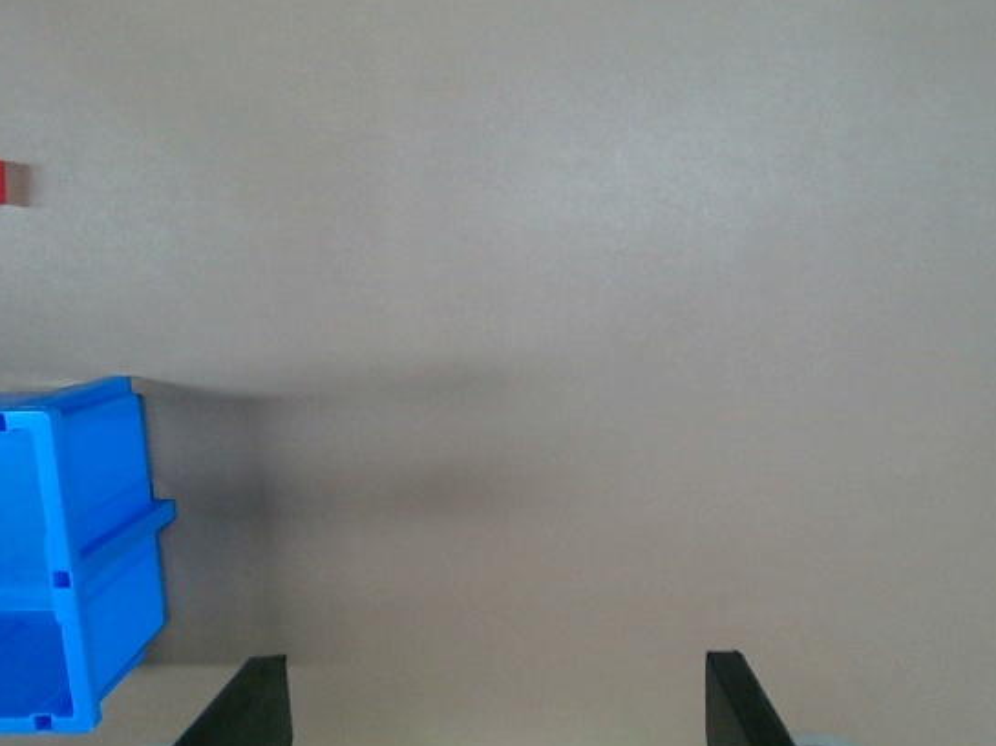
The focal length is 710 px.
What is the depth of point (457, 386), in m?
0.628
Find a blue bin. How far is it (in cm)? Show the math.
Location: (59, 516)
Endpoints: (65, 390), (65, 730)
Span in the image = 730 - 390 = 340 px
Real span ≈ 25.3 cm
Distance = focal length × real span / span in the image = 710 × 25.3 / 340 = 52.8 cm
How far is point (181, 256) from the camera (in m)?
0.603
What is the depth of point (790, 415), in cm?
63.7
